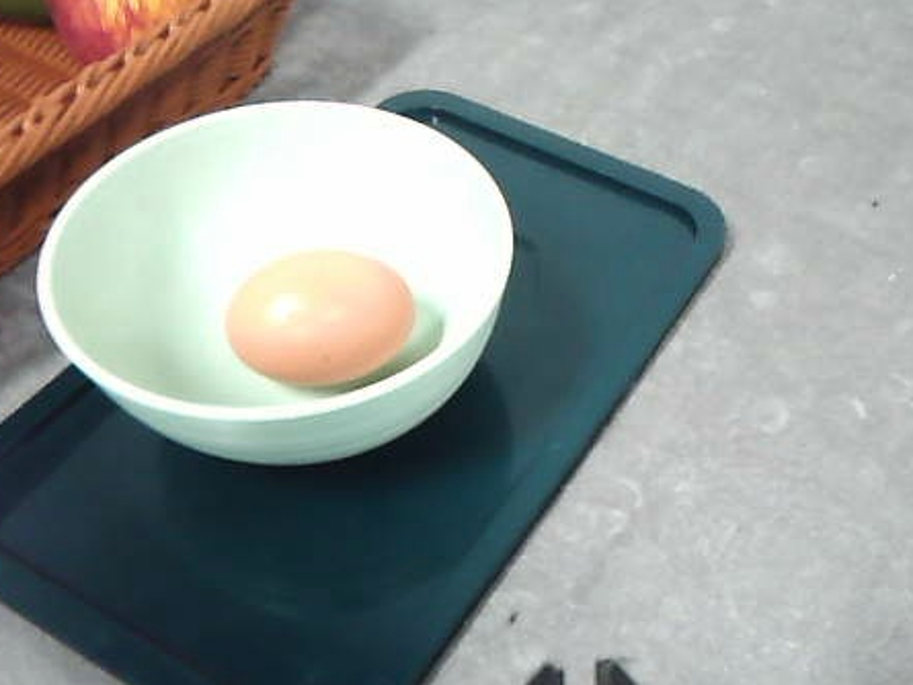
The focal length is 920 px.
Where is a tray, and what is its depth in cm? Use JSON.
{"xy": [522, 454], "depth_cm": 30.7}
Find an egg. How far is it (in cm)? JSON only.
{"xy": [319, 316], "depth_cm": 28.2}
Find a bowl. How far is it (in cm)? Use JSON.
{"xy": [140, 290], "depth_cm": 29.4}
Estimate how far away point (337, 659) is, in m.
0.26
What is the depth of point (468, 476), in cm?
30.1
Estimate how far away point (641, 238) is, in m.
0.37
